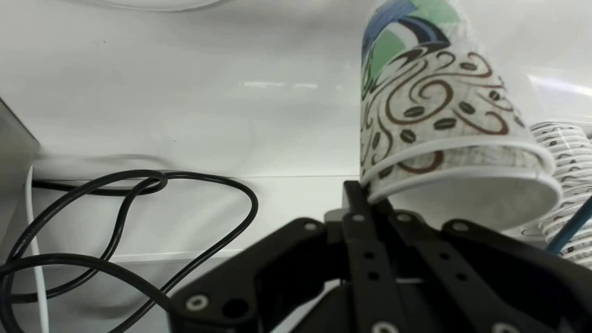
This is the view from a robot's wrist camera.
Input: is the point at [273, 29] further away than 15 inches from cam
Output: No.
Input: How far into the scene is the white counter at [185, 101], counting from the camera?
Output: About 33.2 centimetres from the camera.
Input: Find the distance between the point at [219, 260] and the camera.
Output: Roughly 41.6 centimetres.
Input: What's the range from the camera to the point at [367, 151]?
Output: 15.4 centimetres.
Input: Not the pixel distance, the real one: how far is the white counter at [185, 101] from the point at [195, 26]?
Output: Around 8.8 centimetres, point to point.
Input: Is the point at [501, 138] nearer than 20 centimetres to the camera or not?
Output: Yes.
